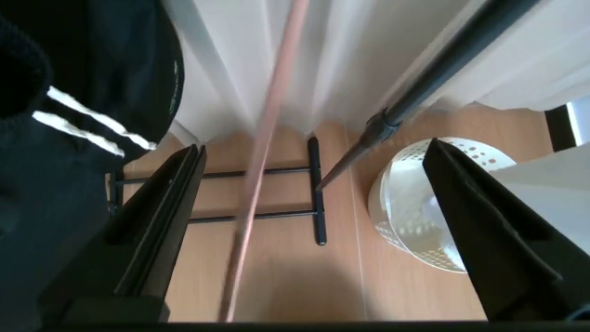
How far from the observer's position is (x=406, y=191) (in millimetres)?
1182

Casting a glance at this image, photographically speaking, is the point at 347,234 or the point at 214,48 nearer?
the point at 214,48

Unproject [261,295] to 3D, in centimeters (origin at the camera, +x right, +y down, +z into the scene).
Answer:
(-12.3, 46.8, 109.6)

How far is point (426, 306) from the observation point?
3.659ft

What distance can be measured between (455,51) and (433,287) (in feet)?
3.728

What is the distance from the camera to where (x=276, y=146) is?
1.218m

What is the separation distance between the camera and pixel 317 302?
110.0 centimetres

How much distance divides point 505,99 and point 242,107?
967 mm

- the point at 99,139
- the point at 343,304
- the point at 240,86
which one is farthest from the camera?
the point at 343,304

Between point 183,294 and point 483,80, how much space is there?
1.234m

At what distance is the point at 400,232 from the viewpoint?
113.7 cm

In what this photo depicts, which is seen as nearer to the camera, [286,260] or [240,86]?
[240,86]

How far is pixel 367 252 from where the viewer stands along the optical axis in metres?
1.149

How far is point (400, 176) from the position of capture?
1191 mm

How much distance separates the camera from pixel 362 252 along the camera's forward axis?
114.8 centimetres

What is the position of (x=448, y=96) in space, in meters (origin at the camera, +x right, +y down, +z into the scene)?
(0.537, -0.245, 1.070)

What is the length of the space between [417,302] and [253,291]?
605mm

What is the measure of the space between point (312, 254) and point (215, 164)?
511 millimetres

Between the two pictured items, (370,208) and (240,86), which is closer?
(240,86)

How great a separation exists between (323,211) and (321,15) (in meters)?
0.752

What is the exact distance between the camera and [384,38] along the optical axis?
70.6 cm

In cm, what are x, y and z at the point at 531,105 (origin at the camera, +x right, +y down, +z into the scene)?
(91.0, -23.3, 117.4)

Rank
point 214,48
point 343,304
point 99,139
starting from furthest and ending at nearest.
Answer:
point 343,304, point 214,48, point 99,139
